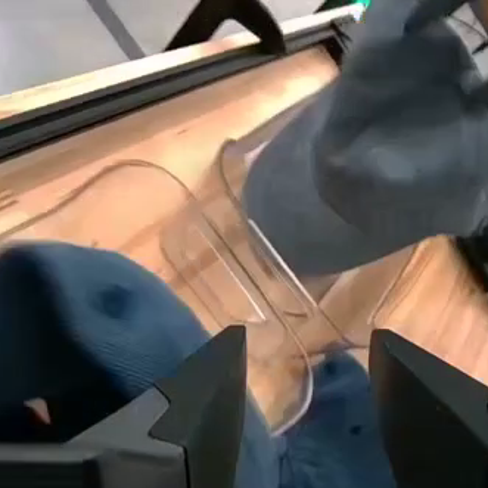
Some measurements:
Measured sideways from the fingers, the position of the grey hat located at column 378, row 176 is 7 centimetres right.
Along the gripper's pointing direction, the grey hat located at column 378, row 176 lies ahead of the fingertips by 26 centimetres.
